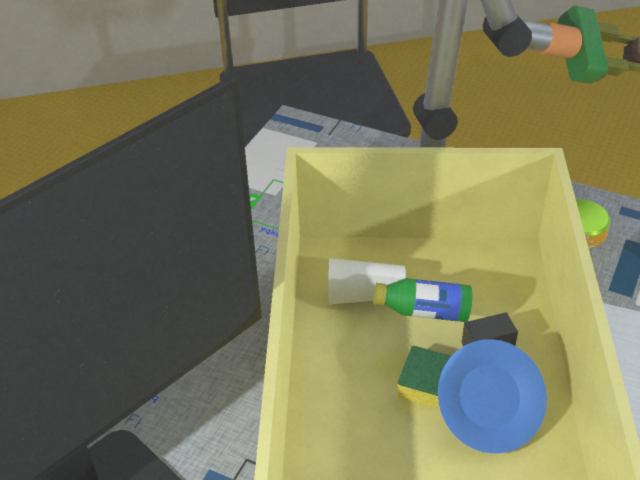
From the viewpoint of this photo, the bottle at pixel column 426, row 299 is 1.21 metres away.
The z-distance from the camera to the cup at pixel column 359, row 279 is 1.29 metres.
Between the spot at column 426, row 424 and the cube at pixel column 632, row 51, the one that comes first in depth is the spot at column 426, row 424.
